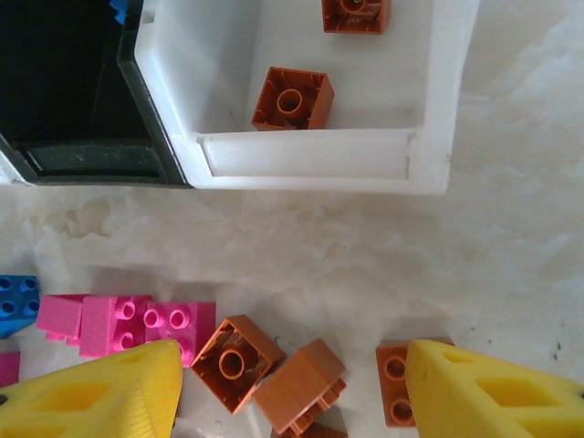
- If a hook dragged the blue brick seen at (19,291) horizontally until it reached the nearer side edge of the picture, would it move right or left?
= left
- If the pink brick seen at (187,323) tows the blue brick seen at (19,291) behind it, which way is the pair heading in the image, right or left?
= right
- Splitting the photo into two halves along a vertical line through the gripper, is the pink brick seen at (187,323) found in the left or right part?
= left
